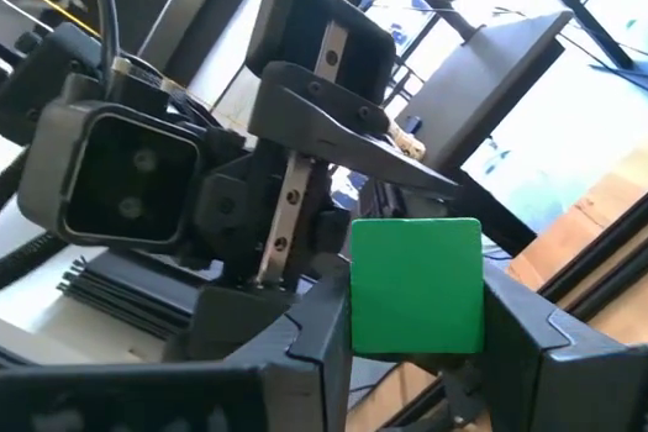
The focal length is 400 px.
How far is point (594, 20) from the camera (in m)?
2.145
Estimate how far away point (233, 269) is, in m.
0.166
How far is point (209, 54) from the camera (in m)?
2.842
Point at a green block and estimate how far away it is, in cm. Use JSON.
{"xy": [417, 284], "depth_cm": 9.3}
